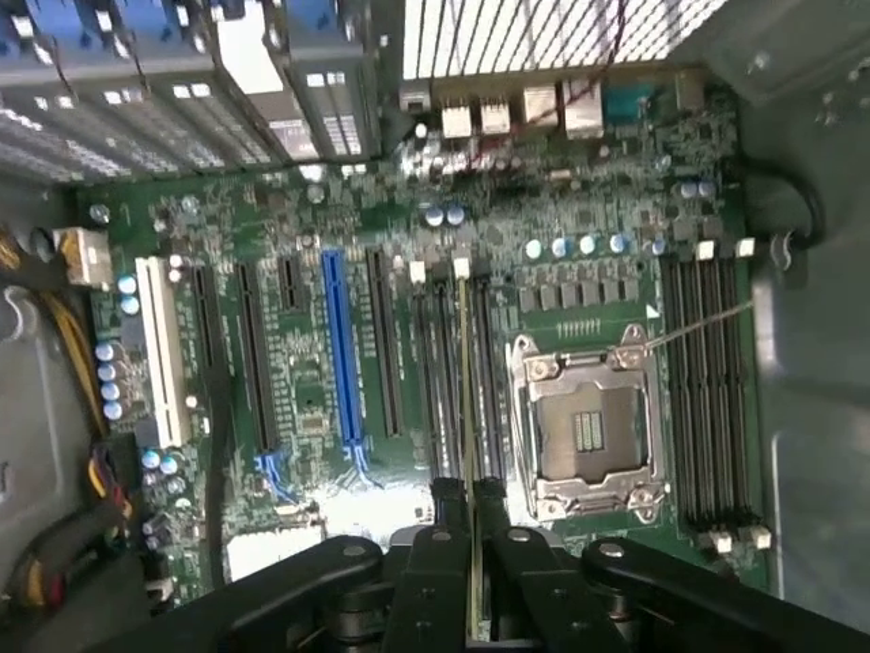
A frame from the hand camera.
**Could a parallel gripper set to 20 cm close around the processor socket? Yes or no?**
yes

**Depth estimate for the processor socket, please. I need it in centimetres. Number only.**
26.6

